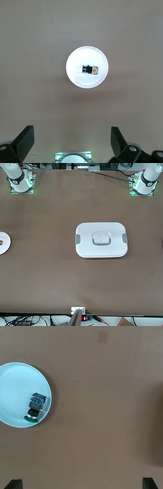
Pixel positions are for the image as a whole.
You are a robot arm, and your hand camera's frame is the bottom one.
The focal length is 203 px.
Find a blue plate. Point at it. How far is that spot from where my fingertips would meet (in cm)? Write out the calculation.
Where the fingertips would meet: pixel (83, 481), depth ≈ 16.4 cm
Blue plate: pixel (7, 393), depth ≈ 56.7 cm
Forward = object depth - fingertip depth = 56.7 - 16.4 = 40.3 cm
Right of the fingertips ≈ -24.2 cm
Down from the fingertips ≈ -9.6 cm
Straight-line distance = √(forward² + right² + down²) = √(40.3² + (-24.2)² + (-9.6)²) = 48.0 cm
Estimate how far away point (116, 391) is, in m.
0.564
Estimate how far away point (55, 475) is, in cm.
62.8
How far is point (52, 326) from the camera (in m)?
0.529
